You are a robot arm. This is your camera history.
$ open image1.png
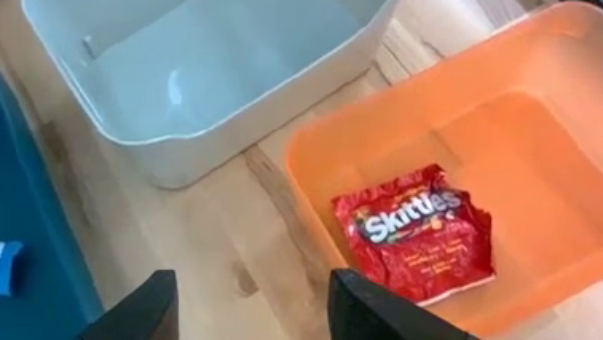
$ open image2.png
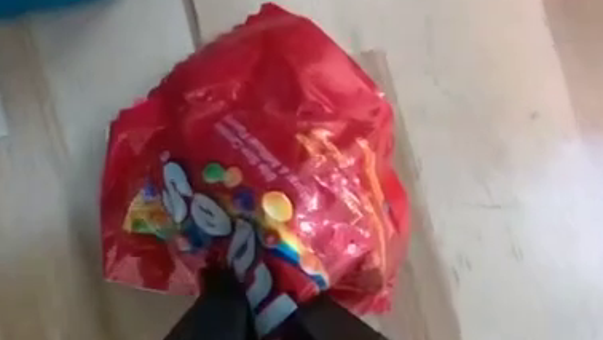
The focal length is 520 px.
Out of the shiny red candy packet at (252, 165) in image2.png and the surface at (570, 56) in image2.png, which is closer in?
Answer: The shiny red candy packet at (252, 165) in image2.png is the nearer one.
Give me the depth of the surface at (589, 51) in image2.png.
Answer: About 15.1 cm.
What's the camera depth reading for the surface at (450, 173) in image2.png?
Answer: Maybe 13.6 cm.
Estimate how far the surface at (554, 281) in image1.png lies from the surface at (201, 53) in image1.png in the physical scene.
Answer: My estimate is 25.5 cm.
